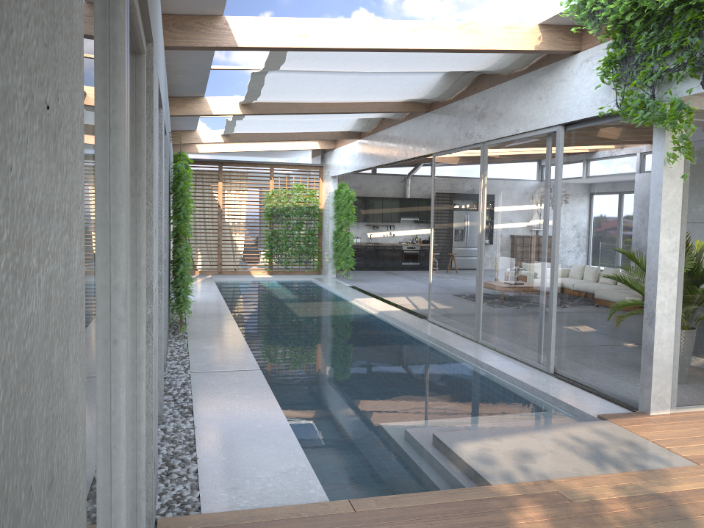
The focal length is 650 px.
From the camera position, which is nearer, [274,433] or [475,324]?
[274,433]

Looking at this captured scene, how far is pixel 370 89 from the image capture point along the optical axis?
30.0 feet

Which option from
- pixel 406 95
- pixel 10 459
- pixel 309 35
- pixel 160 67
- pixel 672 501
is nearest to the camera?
pixel 10 459

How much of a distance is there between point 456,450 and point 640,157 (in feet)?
10.5

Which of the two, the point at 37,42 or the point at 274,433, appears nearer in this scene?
the point at 37,42

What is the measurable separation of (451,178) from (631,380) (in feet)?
15.1

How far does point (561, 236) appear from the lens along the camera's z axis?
23.4 ft

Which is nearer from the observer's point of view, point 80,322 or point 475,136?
point 80,322

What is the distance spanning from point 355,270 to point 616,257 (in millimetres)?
14090

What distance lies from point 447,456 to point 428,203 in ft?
53.8

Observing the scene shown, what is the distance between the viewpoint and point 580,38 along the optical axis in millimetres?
6636

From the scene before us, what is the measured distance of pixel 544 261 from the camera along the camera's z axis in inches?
288

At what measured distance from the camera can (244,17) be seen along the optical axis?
5770mm

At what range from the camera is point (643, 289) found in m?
5.88

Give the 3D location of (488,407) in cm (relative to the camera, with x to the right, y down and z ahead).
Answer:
(128, 134, 611)

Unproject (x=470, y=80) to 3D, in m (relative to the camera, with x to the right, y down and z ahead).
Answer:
(1.66, -2.57, 9.08)

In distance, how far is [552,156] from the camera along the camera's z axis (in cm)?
717

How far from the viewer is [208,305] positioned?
11904mm

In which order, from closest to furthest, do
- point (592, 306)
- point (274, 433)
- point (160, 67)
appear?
point (160, 67)
point (274, 433)
point (592, 306)

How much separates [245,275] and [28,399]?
17.6m

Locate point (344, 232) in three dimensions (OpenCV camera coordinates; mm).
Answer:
(-198, -815, 16791)

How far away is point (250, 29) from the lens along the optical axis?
5.79 m

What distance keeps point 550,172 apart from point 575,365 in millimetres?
2122
